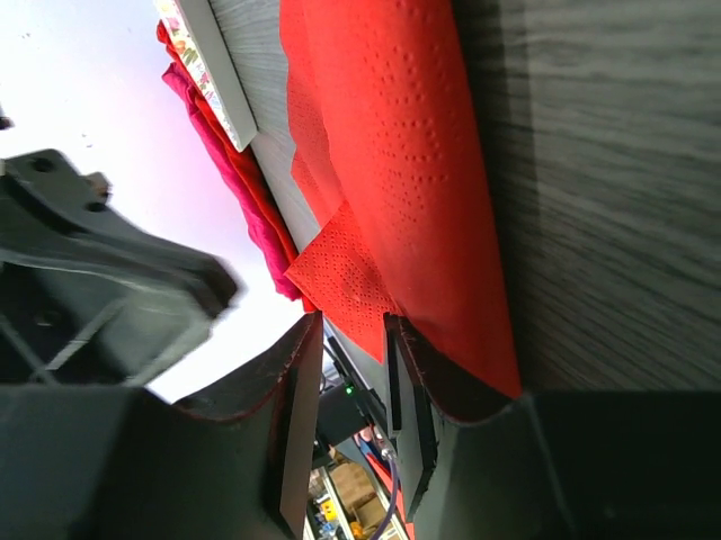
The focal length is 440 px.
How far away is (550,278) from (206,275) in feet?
0.28

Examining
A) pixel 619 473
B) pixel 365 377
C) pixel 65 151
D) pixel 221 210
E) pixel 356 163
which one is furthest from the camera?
pixel 221 210

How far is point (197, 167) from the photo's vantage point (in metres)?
0.62

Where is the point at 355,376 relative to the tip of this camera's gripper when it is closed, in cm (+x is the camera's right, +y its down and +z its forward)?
(-0.5, 11.1, 38.5)

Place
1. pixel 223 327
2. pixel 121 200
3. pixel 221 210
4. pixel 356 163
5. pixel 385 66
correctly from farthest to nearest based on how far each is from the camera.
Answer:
pixel 223 327 > pixel 221 210 > pixel 121 200 > pixel 356 163 > pixel 385 66

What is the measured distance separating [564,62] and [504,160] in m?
0.02

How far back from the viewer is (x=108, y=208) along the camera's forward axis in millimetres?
164

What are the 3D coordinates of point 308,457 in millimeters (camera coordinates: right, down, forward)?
(-13, 46, 106)

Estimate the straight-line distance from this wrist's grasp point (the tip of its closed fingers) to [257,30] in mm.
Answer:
119

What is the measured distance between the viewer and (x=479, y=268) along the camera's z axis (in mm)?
83

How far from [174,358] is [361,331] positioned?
0.214ft

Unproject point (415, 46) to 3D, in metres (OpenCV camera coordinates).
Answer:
(0.008, -0.032, 0.063)

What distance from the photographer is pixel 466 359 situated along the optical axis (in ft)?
0.33

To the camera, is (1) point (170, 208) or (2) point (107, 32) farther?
(1) point (170, 208)

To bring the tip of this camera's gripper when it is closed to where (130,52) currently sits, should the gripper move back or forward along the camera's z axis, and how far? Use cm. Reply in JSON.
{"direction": "forward", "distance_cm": 37.8}

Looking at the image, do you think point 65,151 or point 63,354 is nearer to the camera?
point 63,354

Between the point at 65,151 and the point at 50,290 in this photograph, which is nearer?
the point at 50,290

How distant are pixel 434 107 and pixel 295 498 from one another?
0.254 feet

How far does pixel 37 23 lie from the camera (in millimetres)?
483

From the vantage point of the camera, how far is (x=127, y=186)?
0.60 meters

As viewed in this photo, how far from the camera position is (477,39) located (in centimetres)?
6.0

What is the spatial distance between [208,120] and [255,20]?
0.769ft

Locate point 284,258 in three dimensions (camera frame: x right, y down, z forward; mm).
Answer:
(-85, -13, 486)

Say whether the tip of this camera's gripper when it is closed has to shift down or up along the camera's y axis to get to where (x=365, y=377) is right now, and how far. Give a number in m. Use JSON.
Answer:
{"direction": "down", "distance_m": 0.102}

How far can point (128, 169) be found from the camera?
587mm

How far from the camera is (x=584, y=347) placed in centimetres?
7.2

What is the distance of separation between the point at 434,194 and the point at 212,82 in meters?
0.23
